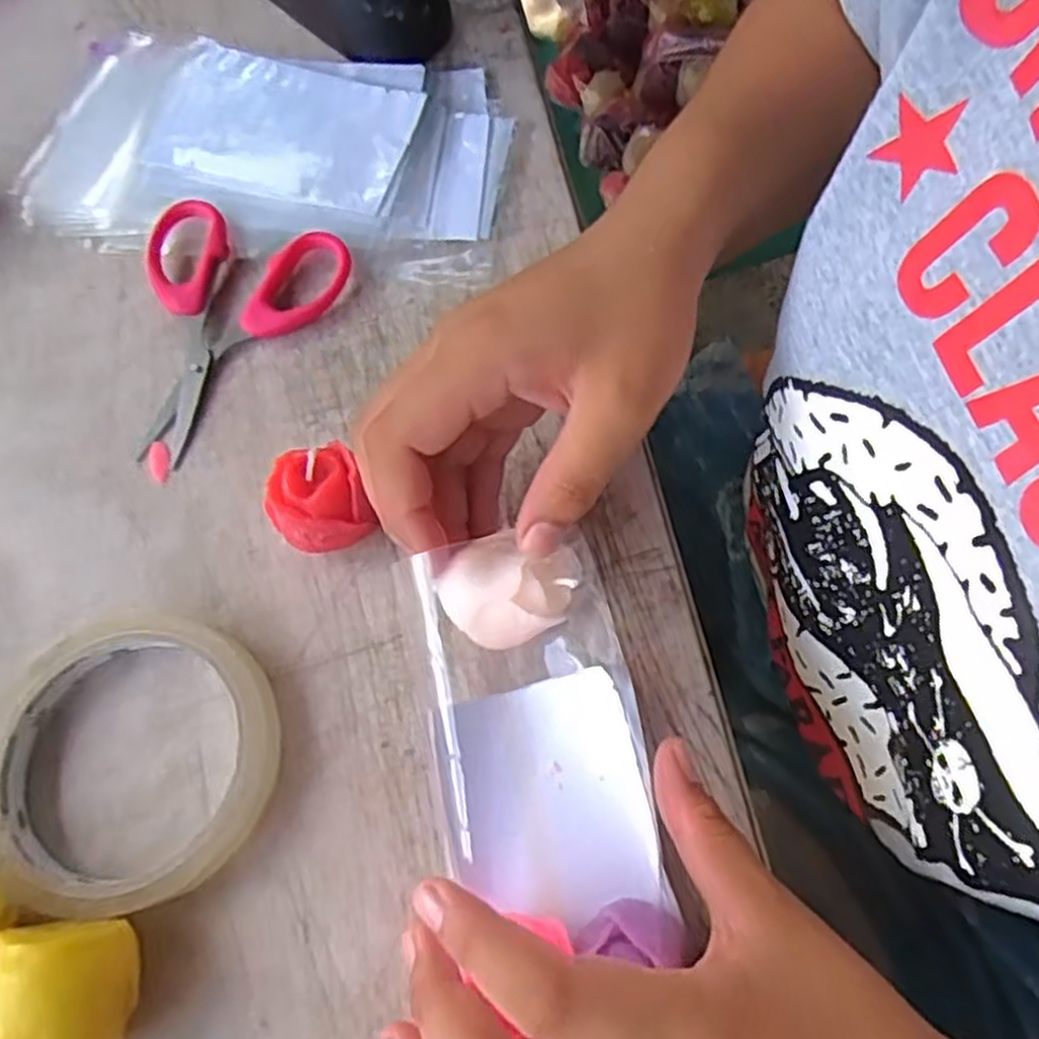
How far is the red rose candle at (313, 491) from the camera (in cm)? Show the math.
Endpoints: (297, 449), (334, 552)
Physical span ≈ 3.8 cm
Span in the image = √((334 - 297)² + (552 - 449)²) = 109 px
Focal length ≈ 810 px
Distance from the camera = focal length · physical span / span in the image = 810 · 3.8 / 109 = 28.2 cm
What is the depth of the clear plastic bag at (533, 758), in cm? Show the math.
Endpoints: (568, 547), (658, 966)
Physical span ≈ 13.6 cm
Span in the image = √((658 - 568)² + (966 - 547)²) = 429 px
Distance from the camera = focal length · physical span / span in the image = 810 · 13.6 / 429 = 25.7 cm
